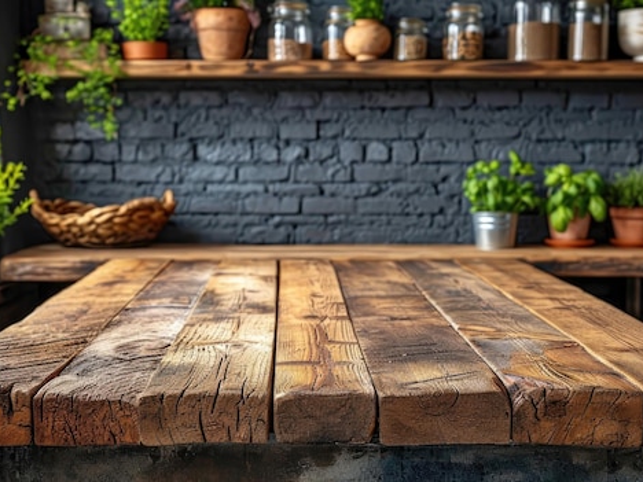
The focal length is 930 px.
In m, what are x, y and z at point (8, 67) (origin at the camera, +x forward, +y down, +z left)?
(3.42, -0.64, 1.15)

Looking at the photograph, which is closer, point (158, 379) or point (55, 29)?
point (158, 379)

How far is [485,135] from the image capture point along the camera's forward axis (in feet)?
12.1

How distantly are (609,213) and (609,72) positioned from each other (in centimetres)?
57

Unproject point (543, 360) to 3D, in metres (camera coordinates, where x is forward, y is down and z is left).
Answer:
(1.42, 0.18, -0.34)

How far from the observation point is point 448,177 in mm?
3720

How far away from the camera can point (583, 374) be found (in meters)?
1.32

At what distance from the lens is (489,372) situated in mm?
1340

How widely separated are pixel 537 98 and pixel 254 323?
2.28 metres

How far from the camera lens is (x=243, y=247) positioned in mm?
3546

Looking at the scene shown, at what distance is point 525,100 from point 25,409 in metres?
2.84

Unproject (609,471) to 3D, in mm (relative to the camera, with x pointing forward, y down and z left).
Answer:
(1333, 330, -412)

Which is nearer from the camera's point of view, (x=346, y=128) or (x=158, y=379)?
(x=158, y=379)

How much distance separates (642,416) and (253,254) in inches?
85.8

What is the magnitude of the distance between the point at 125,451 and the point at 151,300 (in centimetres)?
74

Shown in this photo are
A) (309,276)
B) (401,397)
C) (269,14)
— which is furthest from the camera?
(269,14)

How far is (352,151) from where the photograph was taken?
12.2 ft

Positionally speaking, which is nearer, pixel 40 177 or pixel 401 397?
pixel 401 397

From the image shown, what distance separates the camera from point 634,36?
341 cm

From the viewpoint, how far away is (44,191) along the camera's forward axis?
12.2ft

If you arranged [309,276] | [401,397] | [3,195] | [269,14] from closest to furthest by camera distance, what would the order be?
[401,397], [309,276], [3,195], [269,14]

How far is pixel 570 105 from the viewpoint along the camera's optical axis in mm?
3685

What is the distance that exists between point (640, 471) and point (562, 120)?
254 centimetres
